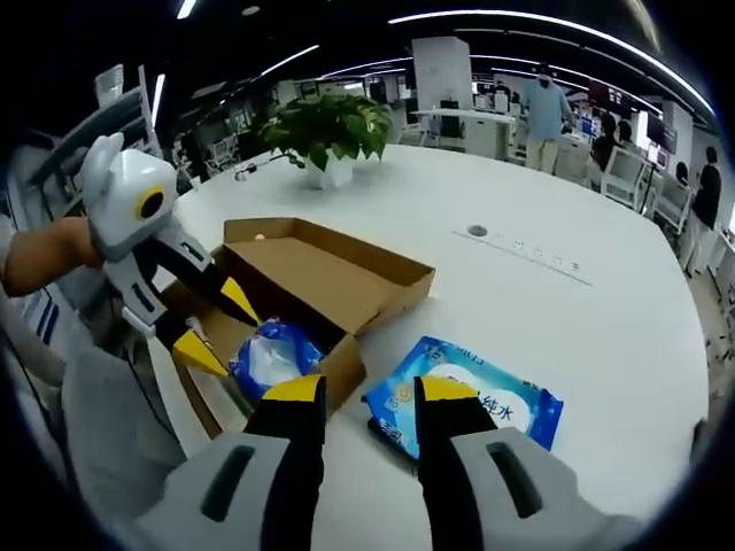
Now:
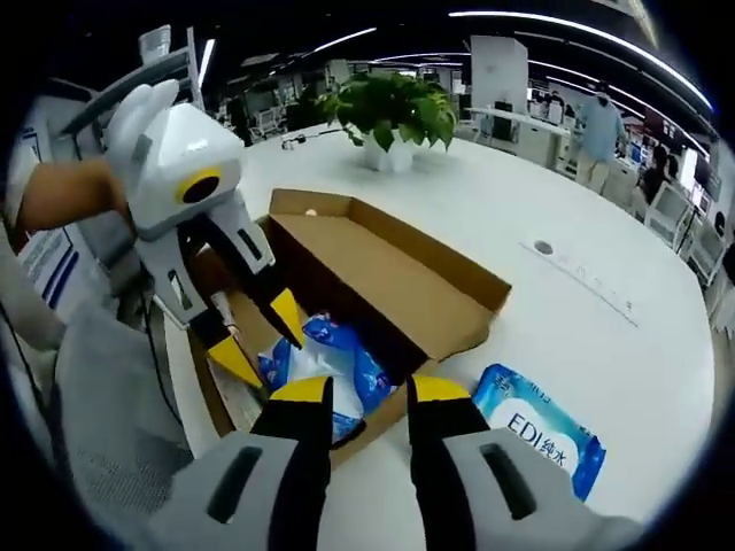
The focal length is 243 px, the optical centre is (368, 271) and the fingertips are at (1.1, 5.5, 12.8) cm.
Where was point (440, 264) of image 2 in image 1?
[368, 261]
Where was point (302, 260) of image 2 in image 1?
[253, 277]
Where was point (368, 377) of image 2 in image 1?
[312, 361]
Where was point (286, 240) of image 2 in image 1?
[239, 263]
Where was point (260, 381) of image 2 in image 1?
[226, 371]
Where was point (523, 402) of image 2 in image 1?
[456, 366]
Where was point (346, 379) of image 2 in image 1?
[294, 365]
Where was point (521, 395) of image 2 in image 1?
[454, 360]
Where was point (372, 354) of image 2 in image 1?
[315, 343]
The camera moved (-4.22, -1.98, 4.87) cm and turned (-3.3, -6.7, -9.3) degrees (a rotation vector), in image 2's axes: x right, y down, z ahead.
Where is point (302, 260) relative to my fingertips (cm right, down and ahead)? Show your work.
Same point in image 1: (253, 277)
Lens distortion: too large to triangulate
Depth by eye ≈ 27.2 cm
Right of the camera ≈ -7.6 cm
Down from the camera ≈ -1.3 cm
Offset = (right, down, depth) − fingertips = (-7.6, -1.3, 27.2) − (1.1, 5.5, 12.8) = (-8.7, -6.8, 14.4) cm
Would closing now pinch that exact spot? no
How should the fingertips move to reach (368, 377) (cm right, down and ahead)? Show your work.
Same point in image 1: (312, 361)
Lens distortion: small
With the camera's turn undone = (312, 361) rotated by (3.3, 6.7, 9.3) degrees = (330, 336)
Disparity in y = 336 − 377 = -41 px
Pixels from centre = 336 − 271 = 65 px
Depth = (focal length × move down − pixels from centre × move ahead) ÷ disparity = (243 × (-1.98) − 65 × 4.87) ÷ (-41) = (-481.14 − 316.55) ÷ (-41) = -797.69 ÷ (-41) = 19.5 cm
Right of the camera ≈ -0.1 cm
Down from the camera ≈ 9.1 cm
Offset = (right, down, depth) − fingertips = (-0.1, 9.1, 19.5) − (1.1, 5.5, 12.8) = (-1.2, 3.6, 6.7) cm
Would closing now pinch that exact spot? no
